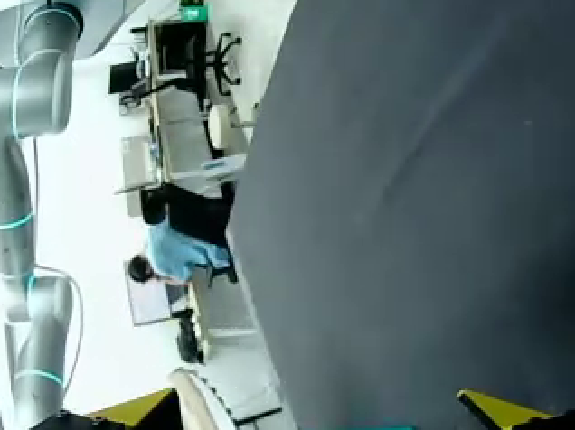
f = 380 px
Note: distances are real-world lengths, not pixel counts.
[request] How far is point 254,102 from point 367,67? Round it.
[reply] 2.9 meters
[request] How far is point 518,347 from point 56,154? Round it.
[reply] 4.5 meters
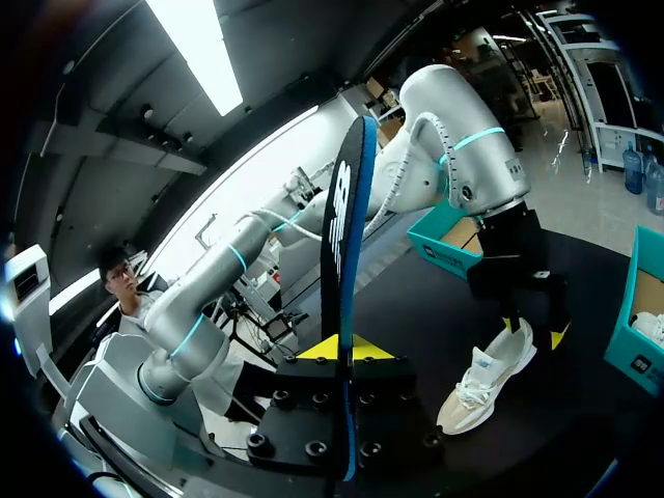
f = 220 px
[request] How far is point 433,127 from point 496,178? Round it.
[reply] 0.1 meters
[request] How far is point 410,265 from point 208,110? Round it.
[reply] 4.0 meters
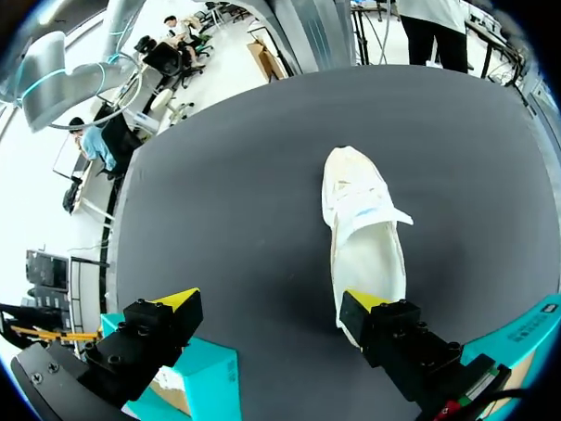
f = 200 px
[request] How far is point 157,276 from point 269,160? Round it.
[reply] 0.4 meters
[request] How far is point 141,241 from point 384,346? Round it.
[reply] 0.6 meters
